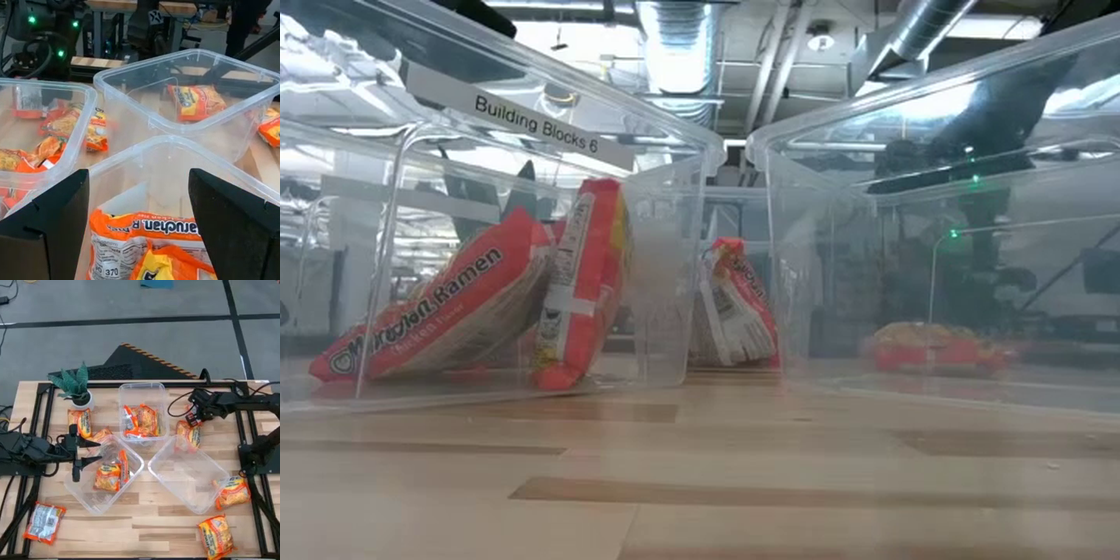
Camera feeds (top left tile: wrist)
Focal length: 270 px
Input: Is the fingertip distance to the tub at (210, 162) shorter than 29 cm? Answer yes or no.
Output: Yes.
